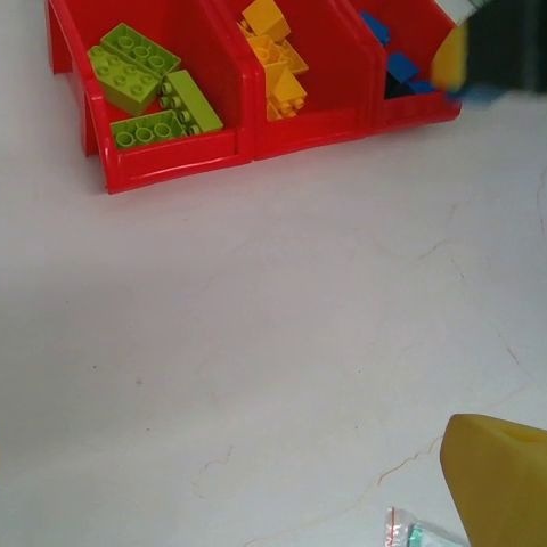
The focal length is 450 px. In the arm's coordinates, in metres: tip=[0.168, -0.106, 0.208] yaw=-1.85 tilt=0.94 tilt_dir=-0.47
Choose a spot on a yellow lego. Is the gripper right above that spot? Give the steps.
Yellow lego: at (262, 16)
Spot straight below the gripper: (131, 476)
Error right in the picture ≈ 0.087 m
Error up in the picture ≈ 0.388 m
Picture right, in the arm's axes = (cos(yaw), sin(yaw)) = (cos(-1.85), sin(-1.85)) = (-0.276, -0.961)
Picture up, in the arm's axes = (-sin(yaw), cos(yaw)) = (0.961, -0.276)
Move = error right × picture right + error up × picture up = 0.087 × (-0.276, -0.961) + 0.388 × (0.961, -0.276) = (0.349, -0.191) m
Target = tip + move = (0.168, -0.106) + (0.349, -0.191) = (0.517, -0.297) m
Distance to move = √(0.349² + (-0.191)²) = 0.398 m
Lined up (within 0.02 m)? 0.398 ≥ 0.02, so no
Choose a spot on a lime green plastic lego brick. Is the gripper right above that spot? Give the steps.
Lime green plastic lego brick: at (181, 94)
Spot straight below the gripper: (131, 476)
Error right in the picture ≈ 0.016 m
Error up in the picture ≈ 0.276 m
Picture right, in the arm's axes = (cos(yaw), sin(yaw)) = (cos(-1.85), sin(-1.85)) = (-0.276, -0.961)
Picture up, in the arm's axes = (-sin(yaw), cos(yaw)) = (0.961, -0.276)
Move = error right × picture right + error up × picture up = 0.016 × (-0.276, -0.961) + 0.276 × (0.961, -0.276) = (0.261, -0.092) m
Target = tip + move = (0.168, -0.106) + (0.261, -0.092) = (0.429, -0.198) m
Distance to move = √(0.261² + (-0.092)²) = 0.277 m
Lined up (within 0.02 m)? 0.277 ≥ 0.02, so no
